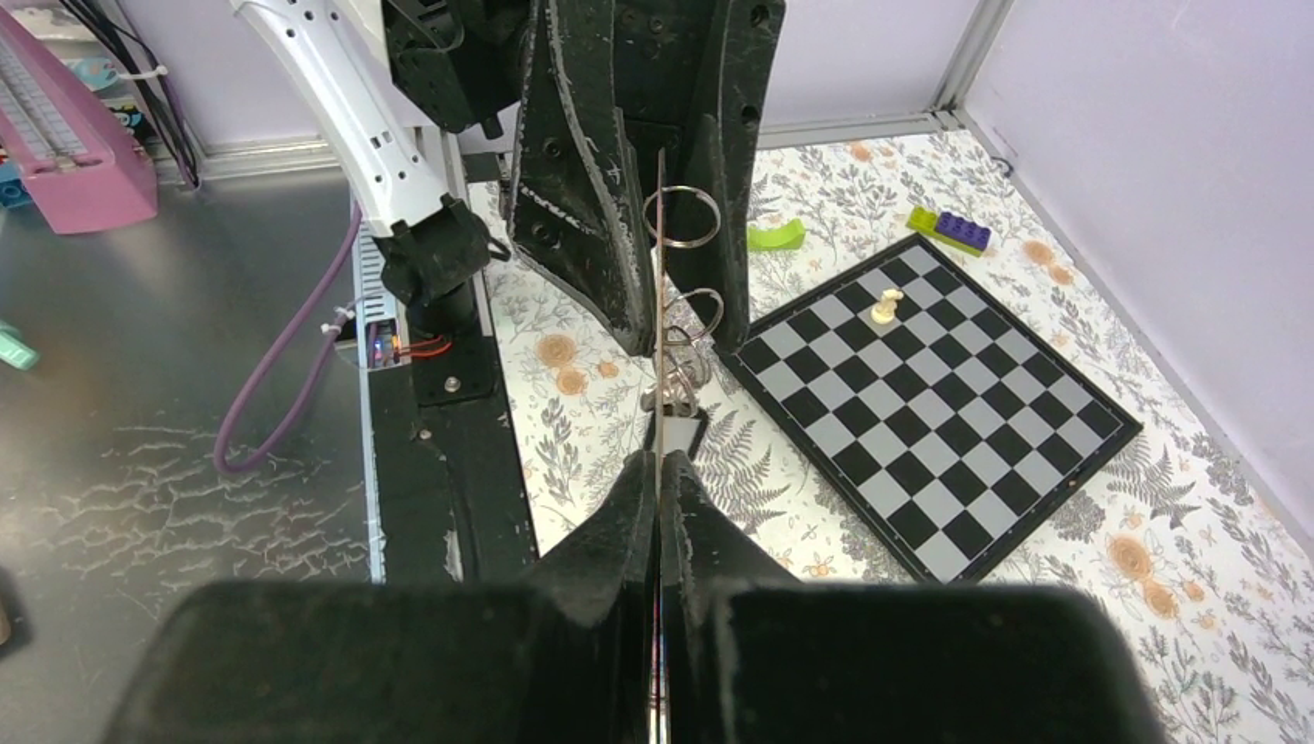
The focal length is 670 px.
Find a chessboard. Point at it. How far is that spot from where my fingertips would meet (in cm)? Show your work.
Where the fingertips would meet: at (659, 462), depth ≈ 14.9 cm
Chessboard: at (955, 430), depth ≈ 64.2 cm
Forward = object depth - fingertip depth = 64.2 - 14.9 = 49.3 cm
Right of the fingertips ≈ 28.1 cm
Down from the fingertips ≈ 3.0 cm
Distance = √(forward² + right² + down²) = √(49.3² + 28.1² + 3.0²) = 56.8 cm
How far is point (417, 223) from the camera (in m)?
0.538
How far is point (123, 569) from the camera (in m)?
0.514
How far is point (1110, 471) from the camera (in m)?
0.659
